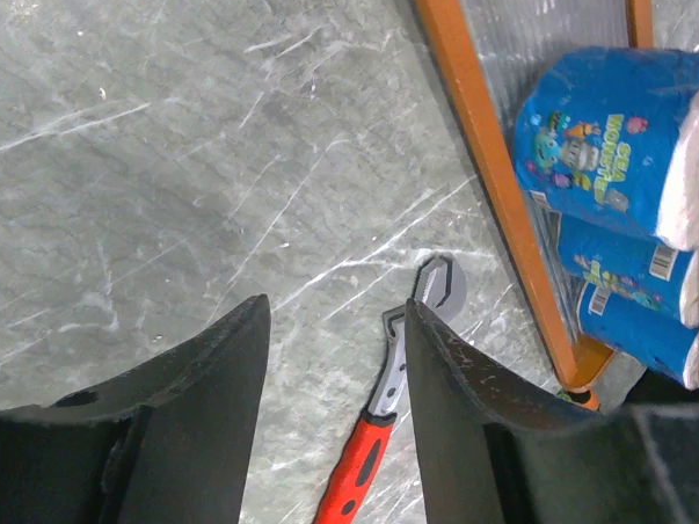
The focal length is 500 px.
the roll located at (635, 124) offset left or right of the gripper:
Right: 15.6 cm
fingertip plane to the roll located at (635, 124):
14.4 cm
approach-axis distance from fingertips to the orange grip:
2.5 cm
